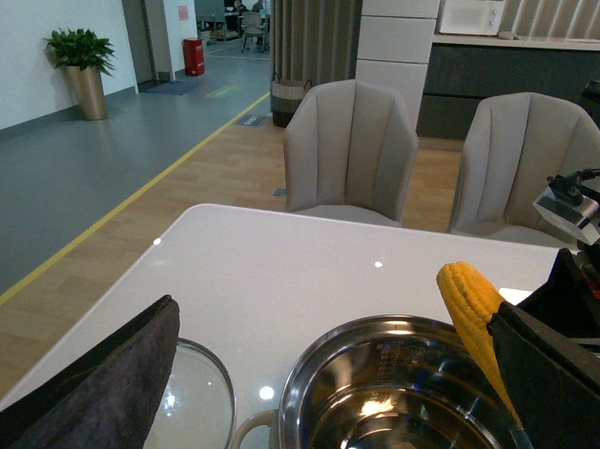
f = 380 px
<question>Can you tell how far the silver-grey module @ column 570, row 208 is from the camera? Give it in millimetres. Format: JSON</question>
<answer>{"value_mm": 243}</answer>
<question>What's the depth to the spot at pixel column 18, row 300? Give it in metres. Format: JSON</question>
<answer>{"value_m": 1.704}</answer>
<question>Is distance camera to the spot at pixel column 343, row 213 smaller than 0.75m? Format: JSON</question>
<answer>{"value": false}</answer>
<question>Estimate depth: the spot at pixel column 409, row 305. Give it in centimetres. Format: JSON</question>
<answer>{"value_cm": 62.5}</answer>
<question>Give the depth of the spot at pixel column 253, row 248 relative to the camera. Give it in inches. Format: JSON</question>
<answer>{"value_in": 30.0}</answer>
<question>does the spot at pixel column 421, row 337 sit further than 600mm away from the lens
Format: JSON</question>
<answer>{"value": false}</answer>
